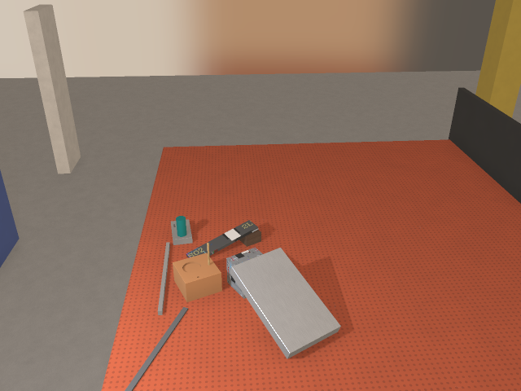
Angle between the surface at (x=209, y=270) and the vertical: 90 deg
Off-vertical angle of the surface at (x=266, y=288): 71 deg
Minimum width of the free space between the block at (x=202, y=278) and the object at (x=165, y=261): 2 centimetres
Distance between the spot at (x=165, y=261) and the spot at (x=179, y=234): 10 centimetres
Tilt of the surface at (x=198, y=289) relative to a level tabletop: 90 deg
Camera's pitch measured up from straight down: 62 deg
